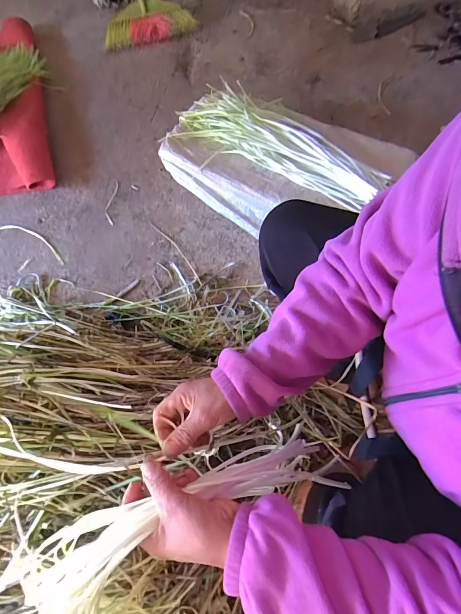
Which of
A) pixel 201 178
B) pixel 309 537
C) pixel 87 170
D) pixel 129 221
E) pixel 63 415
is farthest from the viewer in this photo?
pixel 87 170

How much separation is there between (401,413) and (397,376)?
36 millimetres

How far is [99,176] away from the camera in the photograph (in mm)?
1129

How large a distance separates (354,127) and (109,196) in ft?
2.757

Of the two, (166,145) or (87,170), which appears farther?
(87,170)

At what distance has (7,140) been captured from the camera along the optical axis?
1.187m

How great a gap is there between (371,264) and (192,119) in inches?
33.86

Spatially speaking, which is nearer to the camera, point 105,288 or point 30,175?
point 105,288

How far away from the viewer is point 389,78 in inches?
45.27

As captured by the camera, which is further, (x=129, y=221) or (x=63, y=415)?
(x=129, y=221)

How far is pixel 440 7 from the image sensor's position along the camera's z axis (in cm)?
127.7

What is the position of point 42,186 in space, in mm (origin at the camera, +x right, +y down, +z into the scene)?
(-634, -408, 1126)

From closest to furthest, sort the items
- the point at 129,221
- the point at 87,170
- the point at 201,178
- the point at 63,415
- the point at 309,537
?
the point at 309,537 < the point at 63,415 < the point at 201,178 < the point at 129,221 < the point at 87,170

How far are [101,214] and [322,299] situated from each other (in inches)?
35.87

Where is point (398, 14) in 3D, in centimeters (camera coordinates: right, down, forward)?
(62.1, -108.1, 123.1)

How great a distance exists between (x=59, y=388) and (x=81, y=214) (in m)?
0.738

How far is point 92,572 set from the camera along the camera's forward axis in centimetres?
29.7

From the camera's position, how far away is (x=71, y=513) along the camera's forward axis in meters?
0.468

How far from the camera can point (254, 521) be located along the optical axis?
0.892 ft

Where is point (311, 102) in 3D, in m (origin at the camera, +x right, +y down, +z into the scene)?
(0.267, -0.675, 1.100)

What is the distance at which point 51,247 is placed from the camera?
1.013 metres

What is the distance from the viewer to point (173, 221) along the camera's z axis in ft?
3.338

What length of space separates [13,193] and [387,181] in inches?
46.20
